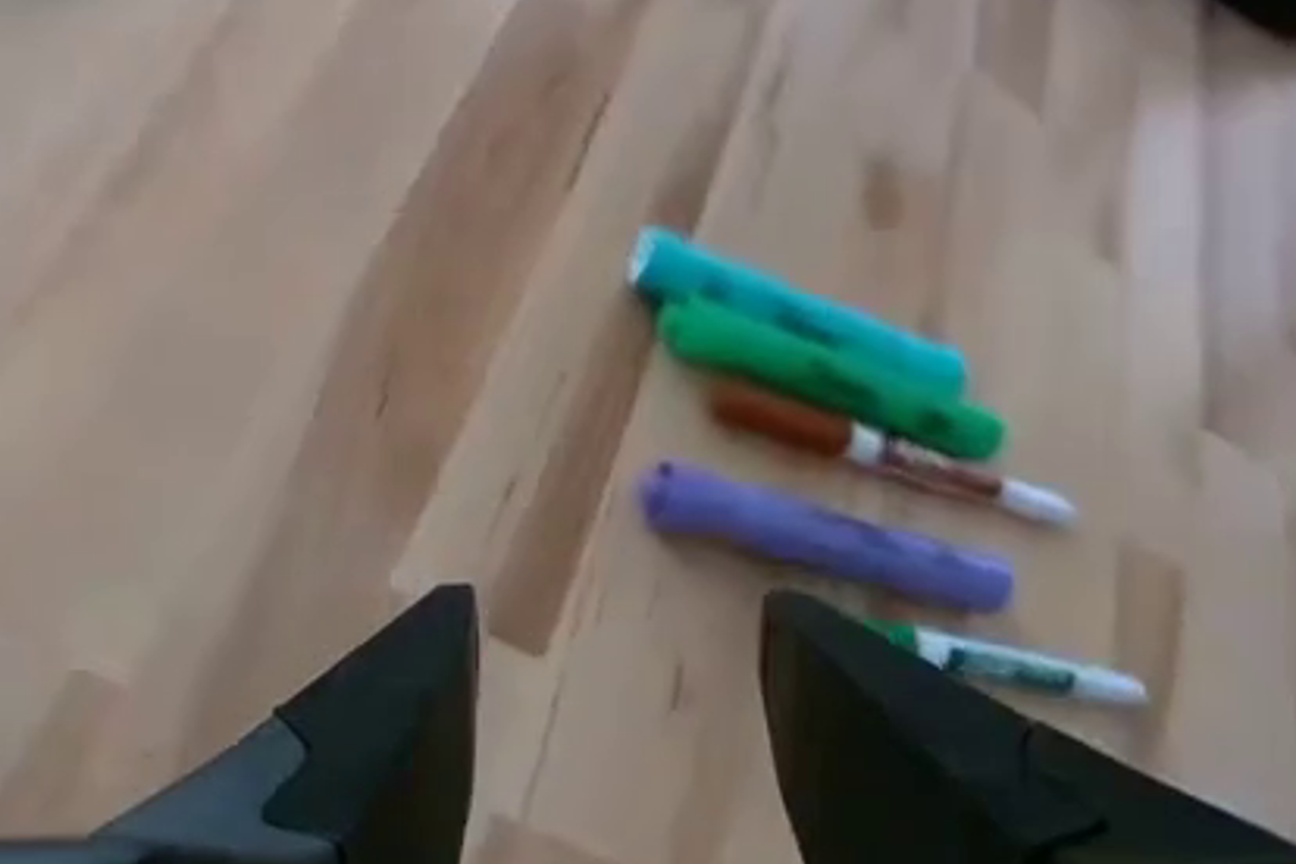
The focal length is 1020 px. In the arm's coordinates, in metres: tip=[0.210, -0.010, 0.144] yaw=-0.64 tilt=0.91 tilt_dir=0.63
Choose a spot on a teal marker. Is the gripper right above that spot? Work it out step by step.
Teal marker: at (674, 267)
Going straight down, the gripper lands at: (355, 844)
Gap right in the picture ≈ 0.078 m
Gap up in the picture ≈ 0.170 m
Picture right, in the arm's axes = (cos(yaw), sin(yaw)) = (cos(-0.64), sin(-0.64)) = (0.802, -0.597)
Picture up, in the arm's axes = (-sin(yaw), cos(yaw)) = (0.597, 0.802)
Move = gap right × picture right + gap up × picture up = 0.078 × (0.802, -0.597) + 0.170 × (0.597, 0.802) = (0.164, 0.090) m
Goal = tip + move = (0.210, -0.010) + (0.164, 0.090) = (0.374, 0.080) m
Distance to move = √(0.164² + 0.090²) = 0.187 m
Lined up (within 0.02 m)? 0.187 ≥ 0.02, so no
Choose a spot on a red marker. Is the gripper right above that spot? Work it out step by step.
Red marker: at (759, 411)
Going straight down, the gripper lands at: (355, 844)
Gap right in the picture ≈ 0.109 m
Gap up in the picture ≈ 0.130 m
Picture right, in the arm's axes = (cos(yaw), sin(yaw)) = (cos(-0.64), sin(-0.64)) = (0.802, -0.597)
Picture up, in the arm's axes = (-sin(yaw), cos(yaw)) = (0.597, 0.802)
Move = gap right × picture right + gap up × picture up = 0.109 × (0.802, -0.597) + 0.130 × (0.597, 0.802) = (0.165, 0.039) m
Goal = tip + move = (0.210, -0.010) + (0.165, 0.039) = (0.375, 0.029) m
Distance to move = √(0.165² + 0.039²) = 0.170 m
Lined up (within 0.02 m)? 0.170 ≥ 0.02, so no
